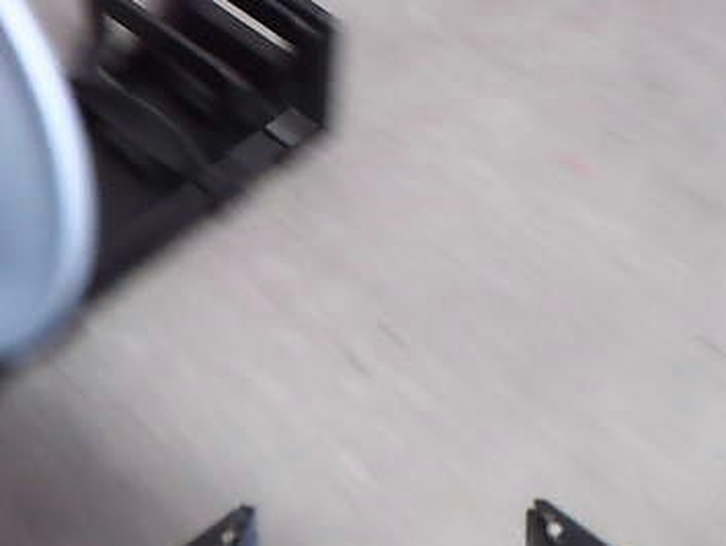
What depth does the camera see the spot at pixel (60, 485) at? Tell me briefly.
Approximately 399 millimeters.
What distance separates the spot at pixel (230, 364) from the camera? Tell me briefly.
Looks like 440 millimeters.
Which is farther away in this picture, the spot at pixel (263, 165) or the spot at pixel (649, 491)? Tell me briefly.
Looks like the spot at pixel (263, 165).
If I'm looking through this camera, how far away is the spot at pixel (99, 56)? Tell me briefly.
Estimated at 507 millimeters.
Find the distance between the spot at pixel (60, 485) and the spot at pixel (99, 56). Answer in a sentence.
The distance is about 231 millimeters.
